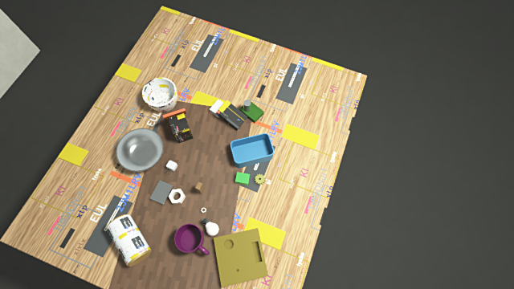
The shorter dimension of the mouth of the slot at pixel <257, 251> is 17 mm.
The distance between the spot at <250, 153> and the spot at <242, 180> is 94 mm.
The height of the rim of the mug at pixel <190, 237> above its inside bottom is 57 mm.
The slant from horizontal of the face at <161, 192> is 0 deg.
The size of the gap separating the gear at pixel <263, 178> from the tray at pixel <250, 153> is 35 mm.
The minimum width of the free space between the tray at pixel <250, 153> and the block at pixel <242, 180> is 19 mm.
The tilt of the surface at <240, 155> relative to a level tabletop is 0 deg.
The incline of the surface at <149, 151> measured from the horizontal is 1 deg.
